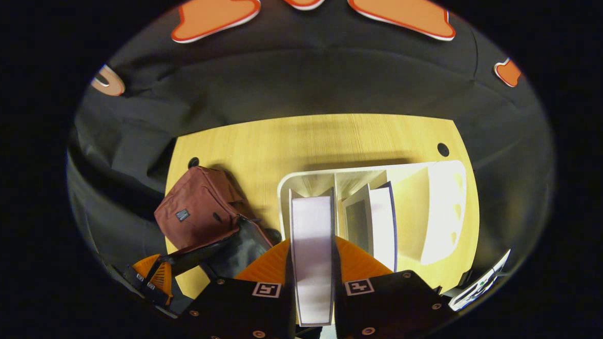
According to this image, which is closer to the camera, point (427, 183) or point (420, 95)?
point (427, 183)

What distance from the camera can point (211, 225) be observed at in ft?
1.115

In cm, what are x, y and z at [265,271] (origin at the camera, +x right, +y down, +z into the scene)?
(-2.4, 7.4, 8.4)

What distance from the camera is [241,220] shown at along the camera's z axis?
346mm

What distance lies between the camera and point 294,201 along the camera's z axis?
141 millimetres

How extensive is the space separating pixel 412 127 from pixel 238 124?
59.6cm

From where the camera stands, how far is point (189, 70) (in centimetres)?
18.8

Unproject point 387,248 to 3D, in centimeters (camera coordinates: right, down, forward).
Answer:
(10.0, 10.5, 15.3)

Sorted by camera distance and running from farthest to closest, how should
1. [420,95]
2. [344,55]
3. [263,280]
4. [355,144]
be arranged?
[355,144] > [420,95] > [344,55] > [263,280]

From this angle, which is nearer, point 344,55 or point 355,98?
point 344,55

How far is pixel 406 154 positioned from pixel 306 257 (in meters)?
0.456

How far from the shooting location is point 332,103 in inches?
15.59

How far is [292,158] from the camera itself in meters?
0.456

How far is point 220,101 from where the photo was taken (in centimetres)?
33.3

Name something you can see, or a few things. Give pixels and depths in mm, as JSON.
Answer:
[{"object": "bookshelf", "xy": [439, 208], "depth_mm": 217}, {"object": "portrait-cover book", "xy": [312, 269], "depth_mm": 116}, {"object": "schoolbag", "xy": [197, 214], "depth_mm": 345}, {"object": "table", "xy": [310, 141], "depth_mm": 468}]

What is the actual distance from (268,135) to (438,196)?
0.476 meters

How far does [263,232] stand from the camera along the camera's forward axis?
0.341m

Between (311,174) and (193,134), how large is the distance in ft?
1.827
